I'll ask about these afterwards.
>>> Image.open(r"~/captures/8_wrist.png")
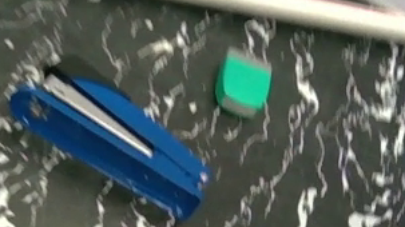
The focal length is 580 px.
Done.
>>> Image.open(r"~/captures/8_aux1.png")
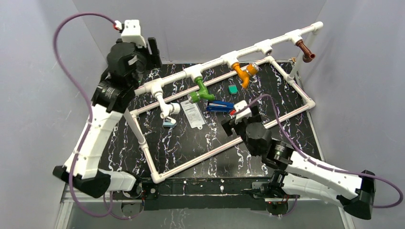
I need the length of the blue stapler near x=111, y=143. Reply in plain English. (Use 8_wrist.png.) The estimate for the length of the blue stapler near x=111, y=143 is 14.2 centimeters.
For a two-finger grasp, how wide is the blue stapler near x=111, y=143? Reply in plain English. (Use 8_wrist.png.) The width of the blue stapler near x=111, y=143 is 5.7 centimeters.
